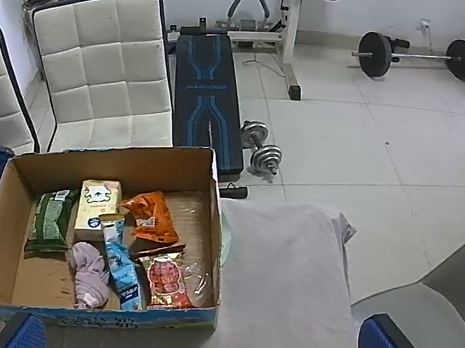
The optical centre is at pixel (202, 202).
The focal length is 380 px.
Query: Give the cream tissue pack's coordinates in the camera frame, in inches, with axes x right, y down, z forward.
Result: (-6.5, 0.3, 23.1)
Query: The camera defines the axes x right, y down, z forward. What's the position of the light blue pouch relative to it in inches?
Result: (-4.6, 3.6, 21.6)
